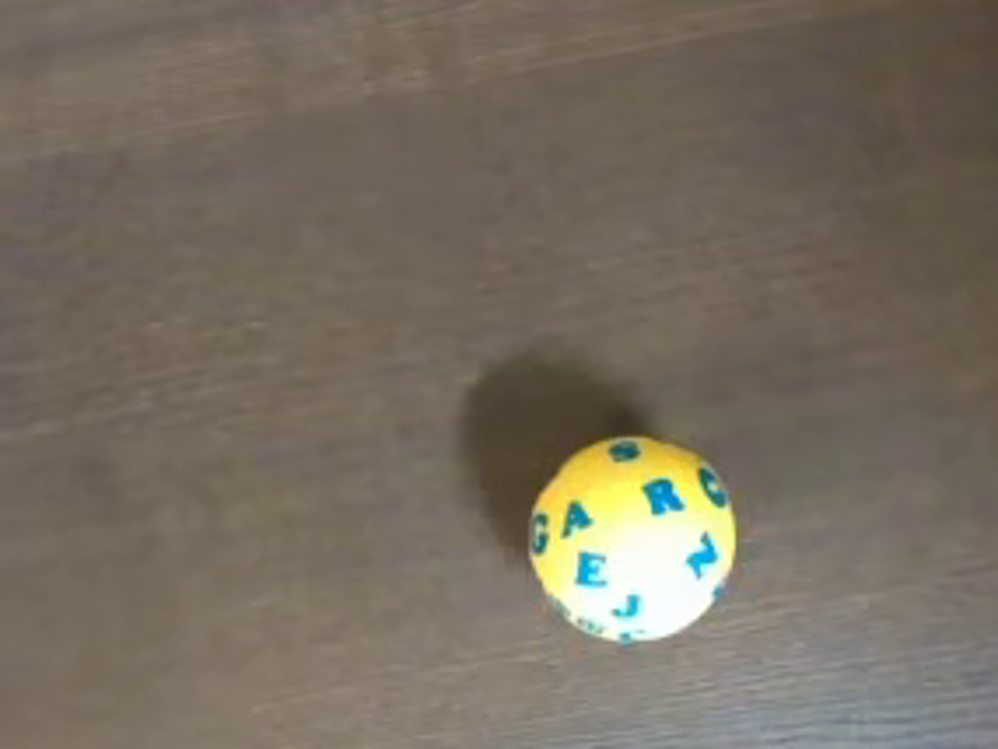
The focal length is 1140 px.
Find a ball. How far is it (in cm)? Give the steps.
Position in the image: (635, 505)
Edge pixels: (530, 540), (733, 540)
Span in the image = 733 - 530 = 203 px
Actual span ~ 6.3 cm
Distance from the camera = focal length * actual span / span in the image = 1140 * 6.3 / 203 = 35.4 cm
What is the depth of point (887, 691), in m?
0.409
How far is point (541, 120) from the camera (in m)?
0.412
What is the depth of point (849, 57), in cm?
41.7
